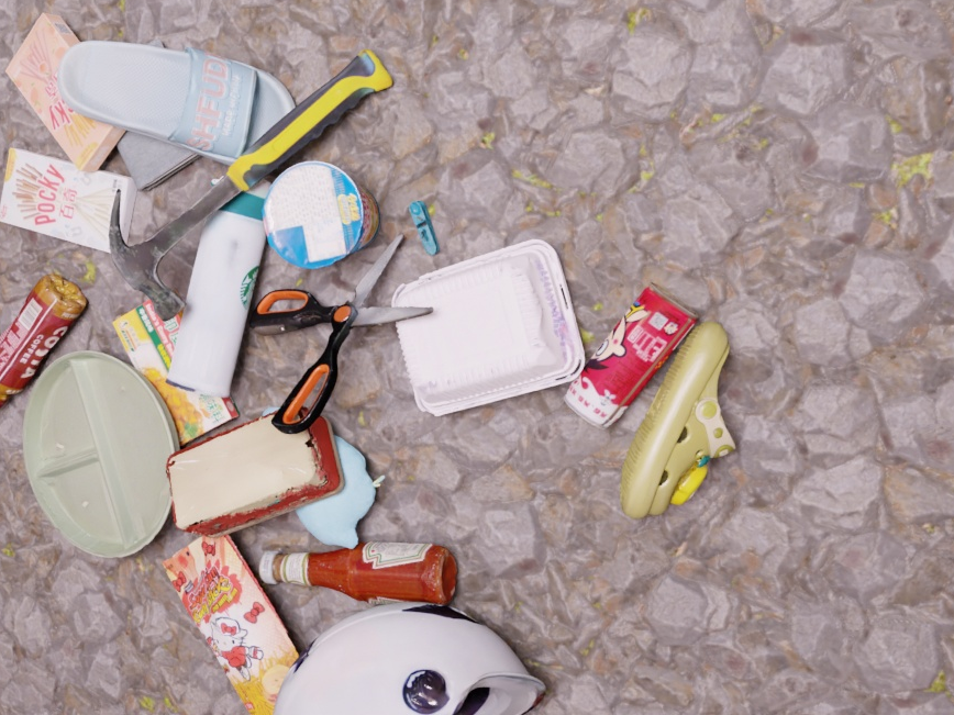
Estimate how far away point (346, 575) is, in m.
0.999
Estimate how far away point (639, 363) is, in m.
0.889
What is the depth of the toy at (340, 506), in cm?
103.8
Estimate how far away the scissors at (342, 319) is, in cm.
97.8
